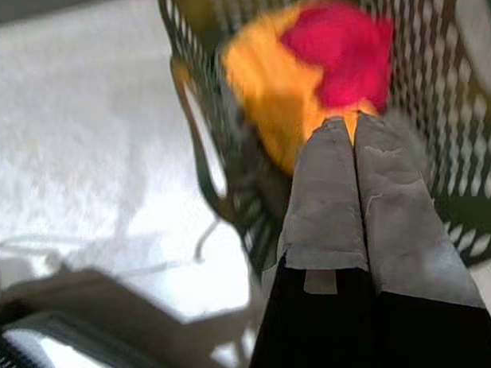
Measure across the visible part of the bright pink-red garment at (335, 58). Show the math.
Actual size ≈ 13.2 cm
Edges: (332, 107), (339, 1)
Apparent size = √((339 - 332)² + (107 - 1)²) = 106 px
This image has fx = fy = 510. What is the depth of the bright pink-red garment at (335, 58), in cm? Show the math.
Depth = focal length × actual size / apparent size = 510 × 13.2 / 106 = 63.5 cm
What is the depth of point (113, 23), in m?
0.756
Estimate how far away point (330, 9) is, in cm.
62.7
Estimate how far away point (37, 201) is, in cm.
72.2
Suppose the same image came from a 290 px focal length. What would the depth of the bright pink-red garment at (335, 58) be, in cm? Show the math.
Depth = focal length × actual size / apparent size = 290 × 13.2 / 106 = 36.1 cm
